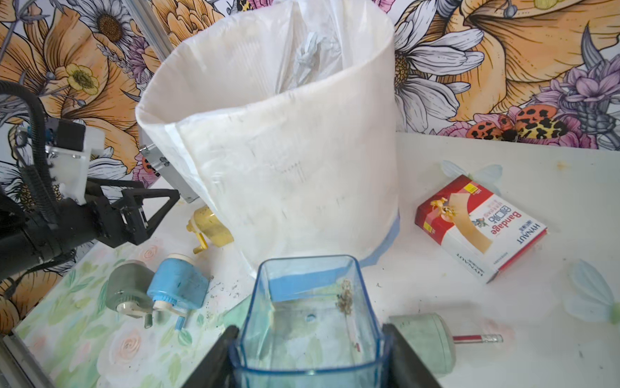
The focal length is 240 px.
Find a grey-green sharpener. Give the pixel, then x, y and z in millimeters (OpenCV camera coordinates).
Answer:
(129, 290), at (-292, 145, 375)

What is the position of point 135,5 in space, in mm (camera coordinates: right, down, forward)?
(-437, -440, 600)

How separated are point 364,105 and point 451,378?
1.052 ft

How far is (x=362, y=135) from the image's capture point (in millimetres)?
194

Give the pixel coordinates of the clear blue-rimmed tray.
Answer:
(307,319)

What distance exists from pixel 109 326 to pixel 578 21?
0.884 metres

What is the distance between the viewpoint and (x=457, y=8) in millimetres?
380

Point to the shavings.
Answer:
(345,297)

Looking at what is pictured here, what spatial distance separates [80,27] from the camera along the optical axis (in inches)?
20.73

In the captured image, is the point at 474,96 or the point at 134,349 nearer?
the point at 134,349

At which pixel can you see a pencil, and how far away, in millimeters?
(478, 339), 246 millimeters

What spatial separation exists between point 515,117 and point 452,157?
4.92 inches

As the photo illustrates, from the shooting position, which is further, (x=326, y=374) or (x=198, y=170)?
(x=198, y=170)

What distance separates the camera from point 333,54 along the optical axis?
0.315 meters

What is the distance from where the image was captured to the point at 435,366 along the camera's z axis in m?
0.235

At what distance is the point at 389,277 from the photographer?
0.370 metres

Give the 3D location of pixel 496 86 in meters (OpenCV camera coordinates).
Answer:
(0.336, -0.181, 0.430)

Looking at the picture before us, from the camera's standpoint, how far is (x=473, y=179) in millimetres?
441

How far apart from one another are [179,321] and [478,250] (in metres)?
0.476

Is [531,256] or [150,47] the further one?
[150,47]

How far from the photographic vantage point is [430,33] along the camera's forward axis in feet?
1.367

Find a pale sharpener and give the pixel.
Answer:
(423, 340)
